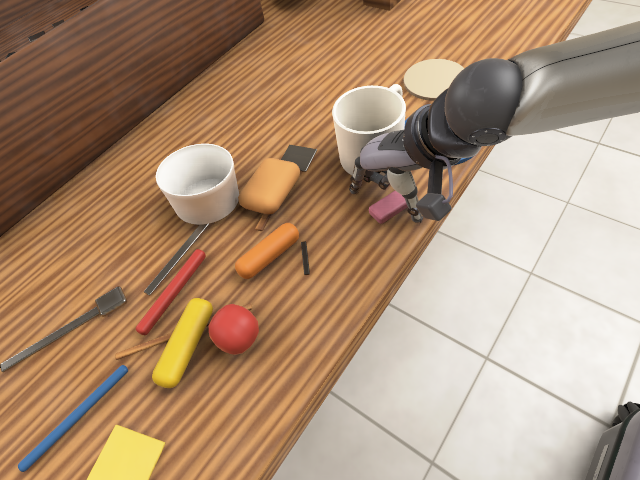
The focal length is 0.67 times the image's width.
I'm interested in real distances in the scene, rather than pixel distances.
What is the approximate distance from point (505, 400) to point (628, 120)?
1132 mm

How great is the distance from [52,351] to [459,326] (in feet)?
3.23

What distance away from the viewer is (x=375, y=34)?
0.77 meters

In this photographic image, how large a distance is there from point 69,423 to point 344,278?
323 mm

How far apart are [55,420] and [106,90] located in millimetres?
456

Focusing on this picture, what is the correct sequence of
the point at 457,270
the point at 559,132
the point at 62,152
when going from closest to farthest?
the point at 62,152
the point at 457,270
the point at 559,132

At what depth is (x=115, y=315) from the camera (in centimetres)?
51.6

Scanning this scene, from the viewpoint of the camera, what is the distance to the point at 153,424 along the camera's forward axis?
0.44 m

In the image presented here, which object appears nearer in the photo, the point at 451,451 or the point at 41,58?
the point at 41,58

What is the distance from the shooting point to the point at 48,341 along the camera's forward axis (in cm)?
50.3

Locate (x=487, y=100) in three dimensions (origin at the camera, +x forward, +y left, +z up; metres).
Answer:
(0.336, -0.130, 0.108)

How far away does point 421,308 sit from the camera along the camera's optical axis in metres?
1.24

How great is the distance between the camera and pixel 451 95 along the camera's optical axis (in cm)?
35.9

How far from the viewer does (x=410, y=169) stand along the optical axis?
45.6cm

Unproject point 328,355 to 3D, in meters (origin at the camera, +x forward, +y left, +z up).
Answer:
(0.453, -0.009, -0.121)

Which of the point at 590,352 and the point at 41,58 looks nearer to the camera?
the point at 41,58

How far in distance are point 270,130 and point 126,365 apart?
15.14 inches

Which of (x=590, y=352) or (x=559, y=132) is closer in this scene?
(x=590, y=352)

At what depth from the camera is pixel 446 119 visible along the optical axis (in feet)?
1.29

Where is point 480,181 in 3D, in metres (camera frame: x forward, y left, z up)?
(1.467, -0.543, 0.198)

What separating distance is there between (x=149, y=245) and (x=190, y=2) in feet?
1.34

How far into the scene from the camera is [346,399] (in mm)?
1124

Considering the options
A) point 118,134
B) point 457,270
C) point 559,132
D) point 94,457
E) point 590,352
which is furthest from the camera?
point 559,132
